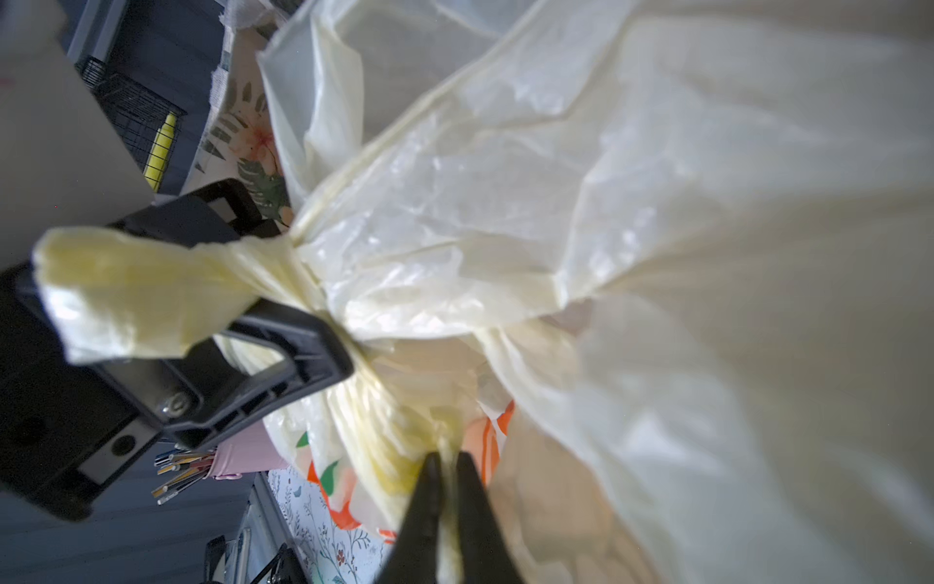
Could you tell me how far to the left or right the plastic bag at 647,203 is from the fingers? In mm, please.
right: 33

Self-check: in my camera frame, up or down to aim at the plastic bag at 647,203?
up

